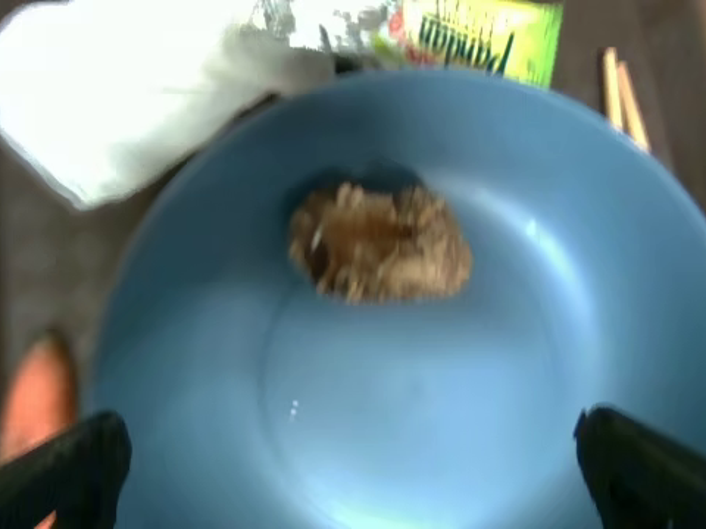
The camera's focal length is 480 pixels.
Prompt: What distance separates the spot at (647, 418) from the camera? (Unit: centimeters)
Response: 17.0cm

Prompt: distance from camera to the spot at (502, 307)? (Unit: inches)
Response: 7.4in

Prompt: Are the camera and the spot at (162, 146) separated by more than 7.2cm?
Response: Yes

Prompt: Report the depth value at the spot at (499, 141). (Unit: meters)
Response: 0.164m

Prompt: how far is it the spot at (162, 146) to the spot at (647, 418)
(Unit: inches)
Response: 7.9in

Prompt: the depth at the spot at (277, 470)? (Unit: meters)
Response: 0.170m

